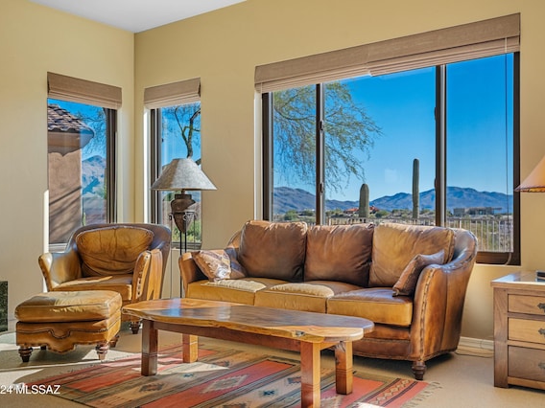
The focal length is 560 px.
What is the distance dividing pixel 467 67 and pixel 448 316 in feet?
6.26

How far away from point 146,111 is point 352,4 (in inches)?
106

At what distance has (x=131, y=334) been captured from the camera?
4550 millimetres

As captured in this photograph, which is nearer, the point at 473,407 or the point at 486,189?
the point at 473,407

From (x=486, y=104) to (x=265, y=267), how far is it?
2.13 m

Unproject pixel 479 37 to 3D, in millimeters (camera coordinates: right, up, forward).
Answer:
(1489, 1199, 3987)

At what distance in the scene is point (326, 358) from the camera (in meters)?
3.81

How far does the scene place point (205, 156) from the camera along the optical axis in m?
5.68

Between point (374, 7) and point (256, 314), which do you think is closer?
point (256, 314)

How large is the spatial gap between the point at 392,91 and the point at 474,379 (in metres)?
2.37

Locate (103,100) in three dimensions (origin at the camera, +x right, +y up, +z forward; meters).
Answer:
(-1.79, 1.10, 5.95)

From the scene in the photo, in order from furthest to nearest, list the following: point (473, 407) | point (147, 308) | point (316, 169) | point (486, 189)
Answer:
point (316, 169) > point (486, 189) > point (147, 308) > point (473, 407)

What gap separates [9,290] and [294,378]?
10.3 feet

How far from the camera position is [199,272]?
175 inches

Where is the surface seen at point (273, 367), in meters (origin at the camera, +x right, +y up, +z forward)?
(0.01, -1.05, 3.58)

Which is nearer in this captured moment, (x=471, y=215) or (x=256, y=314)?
(x=256, y=314)

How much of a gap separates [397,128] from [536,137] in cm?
111

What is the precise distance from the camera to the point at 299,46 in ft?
16.3

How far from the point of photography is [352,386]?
123 inches

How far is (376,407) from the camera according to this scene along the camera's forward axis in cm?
285

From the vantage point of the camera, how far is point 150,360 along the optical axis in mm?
3373

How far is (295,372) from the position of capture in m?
3.47

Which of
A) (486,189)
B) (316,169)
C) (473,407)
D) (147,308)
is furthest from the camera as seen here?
(316,169)
